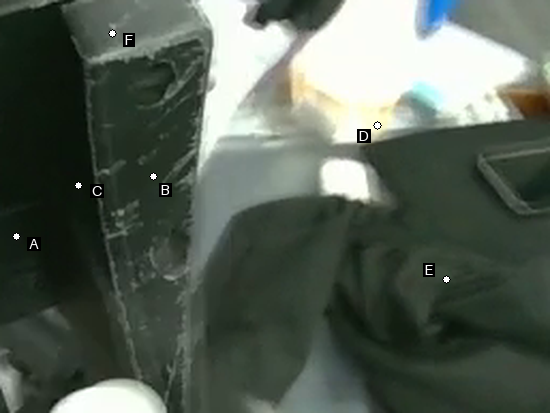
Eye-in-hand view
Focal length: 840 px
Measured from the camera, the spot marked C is 139 mm away.
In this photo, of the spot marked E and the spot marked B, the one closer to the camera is the spot marked B.
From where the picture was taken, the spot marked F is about 122 mm away.
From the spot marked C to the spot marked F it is 29 mm.
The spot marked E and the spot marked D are 225 mm apart.
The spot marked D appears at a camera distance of 876 mm.
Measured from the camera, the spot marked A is 155 mm away.
